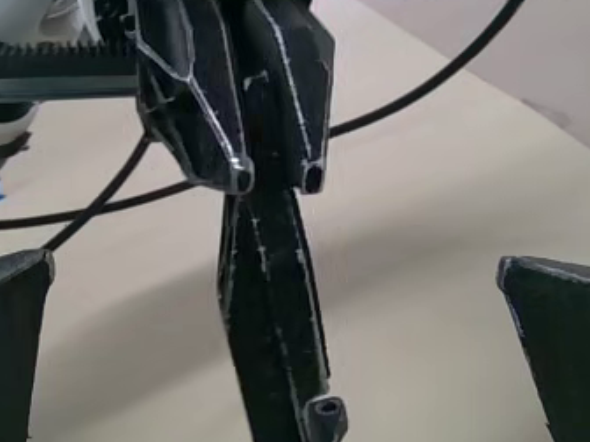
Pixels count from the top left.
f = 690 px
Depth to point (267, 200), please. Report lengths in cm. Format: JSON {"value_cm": 11.2}
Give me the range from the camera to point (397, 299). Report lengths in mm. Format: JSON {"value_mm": 368}
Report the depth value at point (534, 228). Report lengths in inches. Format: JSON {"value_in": 15.1}
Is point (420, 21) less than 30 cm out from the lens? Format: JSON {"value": false}
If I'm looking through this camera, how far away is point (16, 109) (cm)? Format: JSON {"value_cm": 27.9}
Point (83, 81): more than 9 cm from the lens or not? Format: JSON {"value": true}
